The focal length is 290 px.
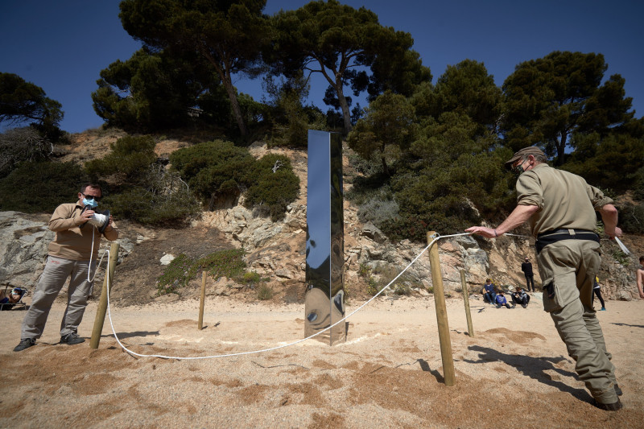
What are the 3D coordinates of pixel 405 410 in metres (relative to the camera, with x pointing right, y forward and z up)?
(0.55, 1.90, -1.29)

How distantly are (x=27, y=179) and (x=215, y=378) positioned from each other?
54.2 ft

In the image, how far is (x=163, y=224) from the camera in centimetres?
1297

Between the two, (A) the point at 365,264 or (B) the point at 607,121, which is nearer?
(A) the point at 365,264

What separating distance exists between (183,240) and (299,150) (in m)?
8.63

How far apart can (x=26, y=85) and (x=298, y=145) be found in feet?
59.3

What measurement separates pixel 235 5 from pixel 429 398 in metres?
21.1

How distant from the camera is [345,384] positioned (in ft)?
7.57

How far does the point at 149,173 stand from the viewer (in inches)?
576

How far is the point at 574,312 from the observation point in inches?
80.1

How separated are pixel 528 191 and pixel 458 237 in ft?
30.8

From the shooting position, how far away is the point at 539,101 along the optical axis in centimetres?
1645

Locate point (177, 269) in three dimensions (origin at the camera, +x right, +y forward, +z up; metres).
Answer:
(-5.09, 10.12, -1.93)

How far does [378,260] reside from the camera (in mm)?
10234

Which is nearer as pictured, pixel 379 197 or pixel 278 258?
pixel 278 258

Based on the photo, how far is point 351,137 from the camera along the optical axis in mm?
14969

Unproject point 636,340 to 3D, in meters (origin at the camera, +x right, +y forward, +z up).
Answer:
(4.26, 3.90, -1.70)

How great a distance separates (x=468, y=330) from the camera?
4.78 m

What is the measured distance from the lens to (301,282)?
364 inches

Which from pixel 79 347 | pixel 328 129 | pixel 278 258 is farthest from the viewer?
pixel 328 129

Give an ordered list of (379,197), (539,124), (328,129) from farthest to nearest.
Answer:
1. (328,129)
2. (539,124)
3. (379,197)

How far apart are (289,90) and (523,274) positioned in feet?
56.9

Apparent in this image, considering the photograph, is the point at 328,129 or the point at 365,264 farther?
the point at 328,129
